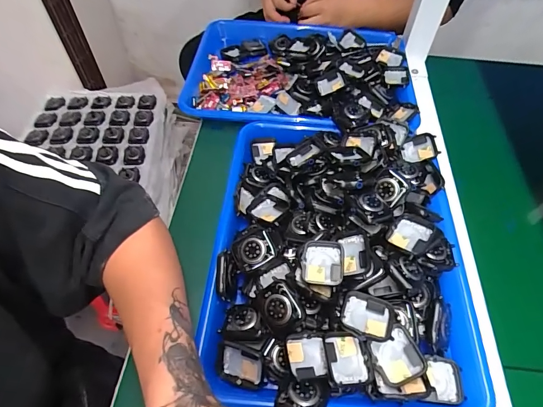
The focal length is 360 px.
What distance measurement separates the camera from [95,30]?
1264 millimetres

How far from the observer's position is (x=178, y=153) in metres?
0.758

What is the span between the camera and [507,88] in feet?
2.218

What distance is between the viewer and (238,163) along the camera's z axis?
43.8 centimetres

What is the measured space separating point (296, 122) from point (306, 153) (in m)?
0.064

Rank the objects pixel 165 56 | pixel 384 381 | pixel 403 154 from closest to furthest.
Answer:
1. pixel 384 381
2. pixel 403 154
3. pixel 165 56

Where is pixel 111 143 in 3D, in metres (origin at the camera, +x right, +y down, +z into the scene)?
(-0.310, -0.117, 0.692)

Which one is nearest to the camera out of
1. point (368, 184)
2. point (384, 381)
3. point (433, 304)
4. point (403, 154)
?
point (384, 381)

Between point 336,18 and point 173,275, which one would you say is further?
point 336,18

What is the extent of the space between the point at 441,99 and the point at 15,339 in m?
0.706

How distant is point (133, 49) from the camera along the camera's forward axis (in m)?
1.386

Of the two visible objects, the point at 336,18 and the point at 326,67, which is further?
the point at 336,18

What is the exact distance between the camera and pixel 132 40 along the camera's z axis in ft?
4.417

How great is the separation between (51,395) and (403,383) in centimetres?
34.1

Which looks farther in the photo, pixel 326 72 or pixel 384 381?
pixel 326 72

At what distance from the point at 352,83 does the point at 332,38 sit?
0.410 ft

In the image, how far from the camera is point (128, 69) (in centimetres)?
140.7

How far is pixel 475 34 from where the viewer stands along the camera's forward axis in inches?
44.99

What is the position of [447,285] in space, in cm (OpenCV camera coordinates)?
(17.1, 7.9, 34.7)

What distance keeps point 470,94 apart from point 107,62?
1.257 meters

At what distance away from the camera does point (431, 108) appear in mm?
587

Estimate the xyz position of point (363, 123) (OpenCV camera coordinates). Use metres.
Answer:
(0.114, -0.100, 0.447)

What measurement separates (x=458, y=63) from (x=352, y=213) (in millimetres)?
456
